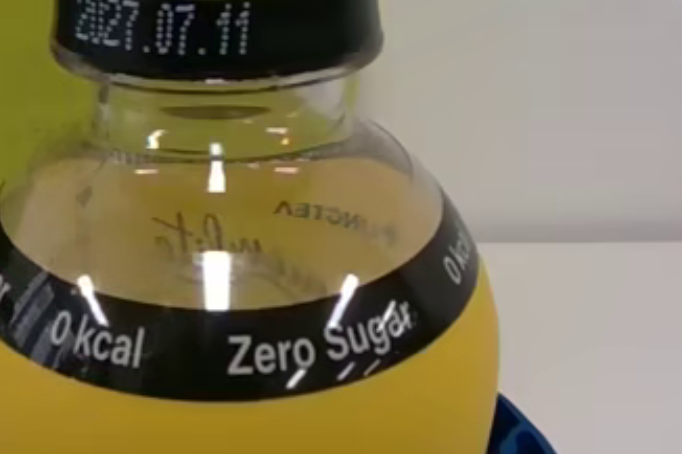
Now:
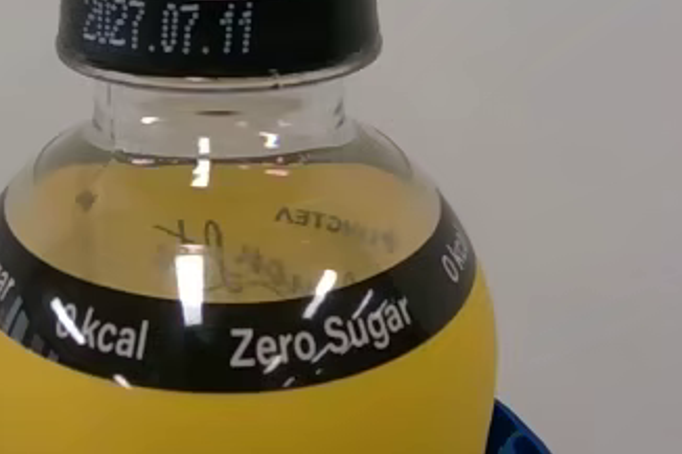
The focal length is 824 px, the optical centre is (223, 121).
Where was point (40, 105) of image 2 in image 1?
out of view
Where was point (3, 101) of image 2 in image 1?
out of view
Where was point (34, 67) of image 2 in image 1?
out of view
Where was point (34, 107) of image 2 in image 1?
out of view
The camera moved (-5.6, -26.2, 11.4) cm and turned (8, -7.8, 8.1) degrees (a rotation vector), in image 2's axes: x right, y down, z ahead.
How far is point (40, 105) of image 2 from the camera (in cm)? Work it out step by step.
Same point in image 1: out of view, so can't triangulate
Estimated depth ~ 20.3 cm
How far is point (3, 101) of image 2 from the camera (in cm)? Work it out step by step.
Same point in image 1: out of view, so can't triangulate
Estimated depth ~ 20.1 cm
